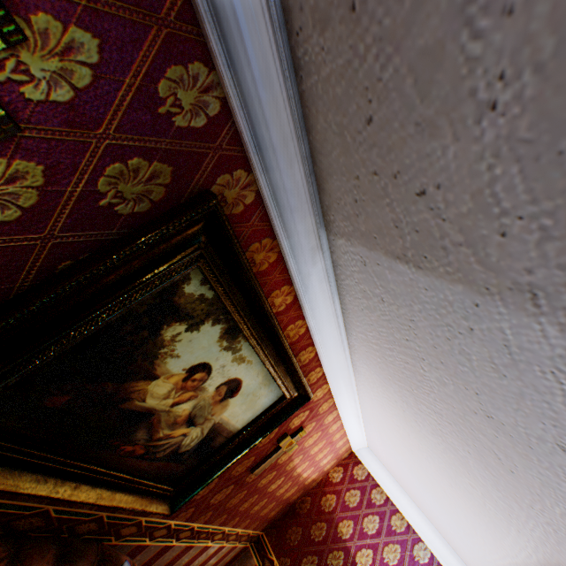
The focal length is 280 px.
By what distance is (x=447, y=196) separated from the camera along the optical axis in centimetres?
74

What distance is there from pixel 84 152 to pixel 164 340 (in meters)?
0.82

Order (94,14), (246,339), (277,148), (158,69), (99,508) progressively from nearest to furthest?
1. (94,14)
2. (158,69)
3. (277,148)
4. (246,339)
5. (99,508)

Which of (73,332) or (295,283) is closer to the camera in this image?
(73,332)

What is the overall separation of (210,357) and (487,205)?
1.40 meters

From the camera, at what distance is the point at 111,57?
776 millimetres

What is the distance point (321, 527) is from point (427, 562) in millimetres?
1347

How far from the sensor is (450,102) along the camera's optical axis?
60cm

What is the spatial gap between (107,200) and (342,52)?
84 centimetres

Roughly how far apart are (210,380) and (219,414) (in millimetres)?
389

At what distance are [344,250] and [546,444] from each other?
1014 millimetres

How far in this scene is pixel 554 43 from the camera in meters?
0.43

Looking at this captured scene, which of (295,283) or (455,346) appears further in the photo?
(295,283)

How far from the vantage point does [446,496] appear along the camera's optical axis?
7.80ft

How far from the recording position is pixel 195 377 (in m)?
1.59

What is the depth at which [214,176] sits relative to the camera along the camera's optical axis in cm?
110

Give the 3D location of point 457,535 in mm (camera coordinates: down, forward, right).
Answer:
(2546, 2854, 1761)

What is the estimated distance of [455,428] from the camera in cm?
149

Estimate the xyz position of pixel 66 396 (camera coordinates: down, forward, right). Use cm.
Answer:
(49, 121, -92)

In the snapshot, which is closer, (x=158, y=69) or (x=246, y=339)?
(x=158, y=69)

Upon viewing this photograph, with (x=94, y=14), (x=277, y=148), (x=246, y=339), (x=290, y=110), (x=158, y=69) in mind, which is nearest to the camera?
(x=94, y=14)

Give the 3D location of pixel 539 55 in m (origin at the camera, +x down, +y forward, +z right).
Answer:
(-0.36, 0.45, 0.41)

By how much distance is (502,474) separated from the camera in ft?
4.42
